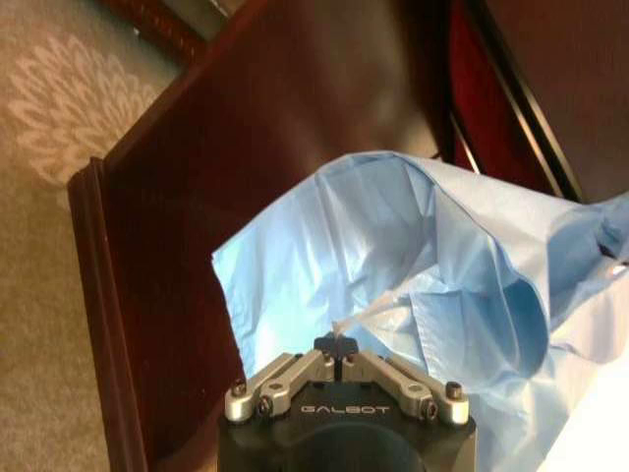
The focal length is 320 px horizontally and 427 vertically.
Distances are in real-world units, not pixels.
[request] How far is point 414,388 from point 92,285?
[reply] 0.562 m.
[request] i need the depth for point 567,43
[reply] 0.314 m.
[request] Find the depth of point 4,303.
[reply] 0.435 m.
